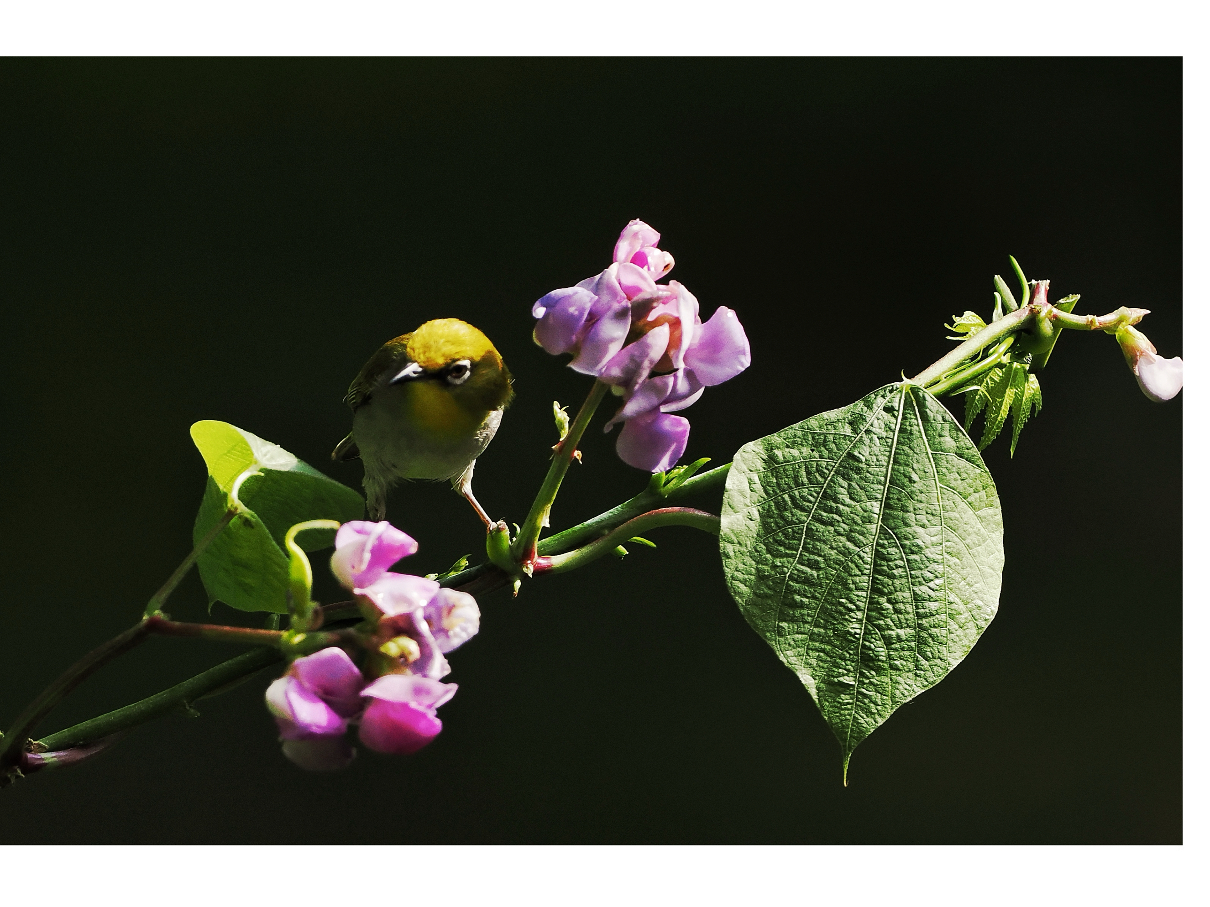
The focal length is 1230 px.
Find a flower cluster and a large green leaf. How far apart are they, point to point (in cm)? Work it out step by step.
Flower cluster: at (642, 345), depth ≈ 27.8 cm
Large green leaf: at (865, 551), depth ≈ 29.4 cm
Difference in the image plane ≈ 7.3 cm
Depth difference = 29.4 − 27.8 = 1.6 cm
Distance = √(difference in the image plane² + depth difference²) = √(7.3² + 1.6²) = 7.5 cm
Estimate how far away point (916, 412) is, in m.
0.301
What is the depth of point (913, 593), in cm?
28.8
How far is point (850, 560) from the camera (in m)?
0.292
